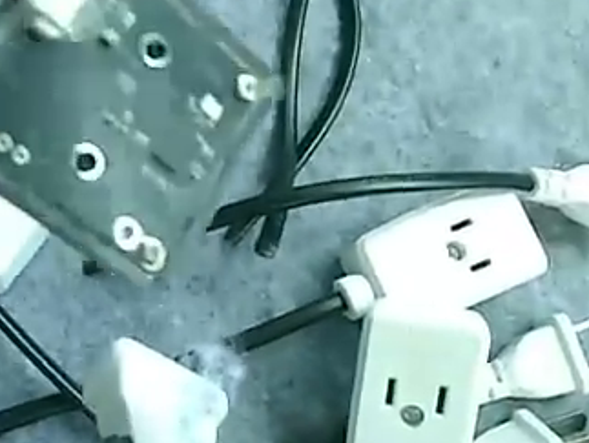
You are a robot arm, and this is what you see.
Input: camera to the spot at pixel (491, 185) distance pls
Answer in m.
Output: About 0.233m
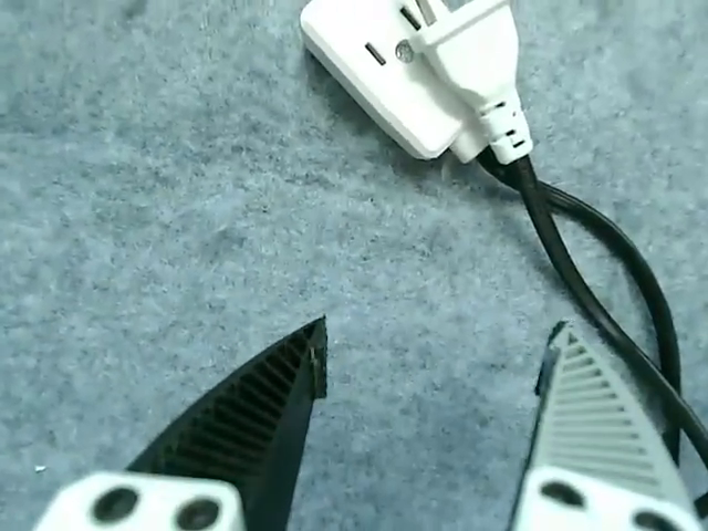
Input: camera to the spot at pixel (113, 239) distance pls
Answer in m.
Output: About 0.164m
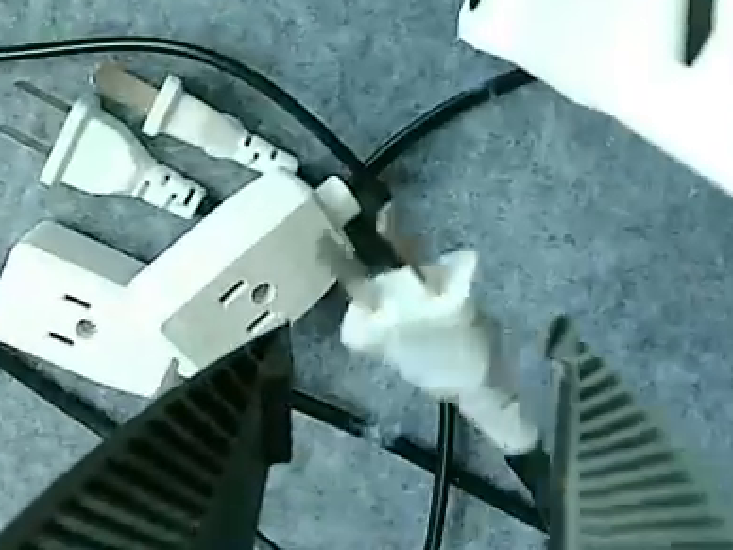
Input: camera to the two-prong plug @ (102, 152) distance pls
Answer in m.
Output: About 0.218m
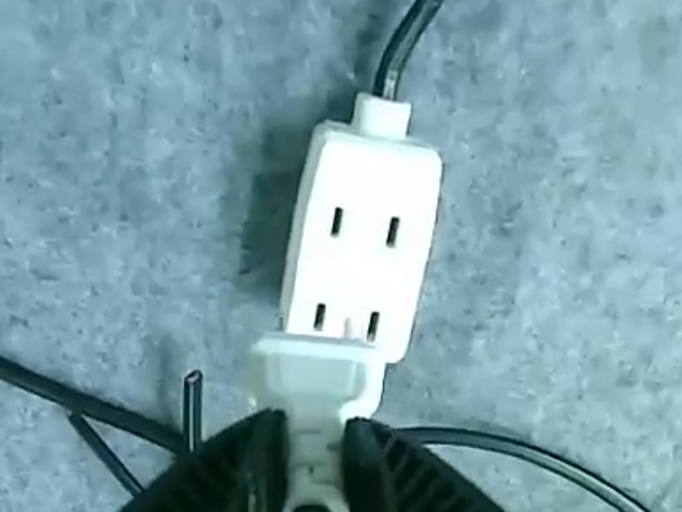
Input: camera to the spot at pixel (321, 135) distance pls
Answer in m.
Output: About 0.172m
